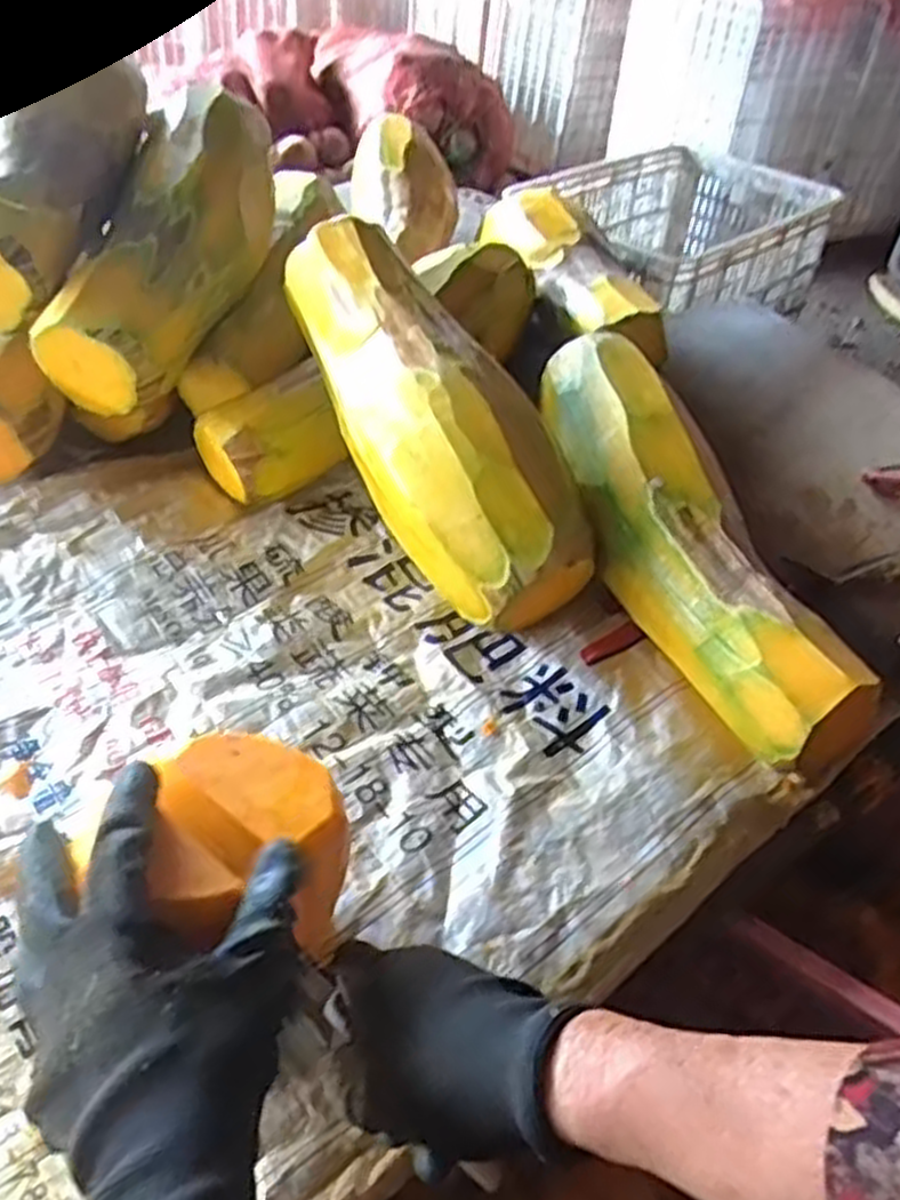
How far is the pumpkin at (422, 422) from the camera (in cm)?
64.7
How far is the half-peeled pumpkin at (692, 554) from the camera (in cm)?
64.6
